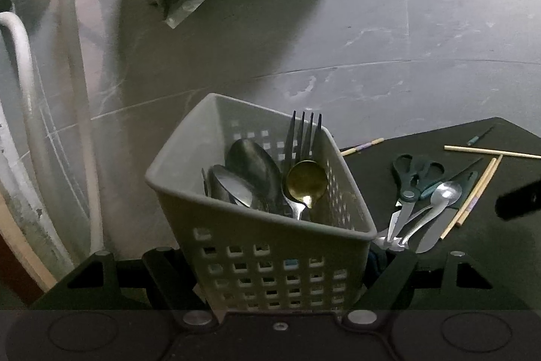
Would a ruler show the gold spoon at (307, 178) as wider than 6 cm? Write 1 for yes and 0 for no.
0
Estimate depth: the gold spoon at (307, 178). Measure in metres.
Approx. 0.189 m
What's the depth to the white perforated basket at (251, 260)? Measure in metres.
Approx. 0.106 m
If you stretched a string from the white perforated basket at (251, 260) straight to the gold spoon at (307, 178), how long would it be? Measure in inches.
Approx. 3.7 in
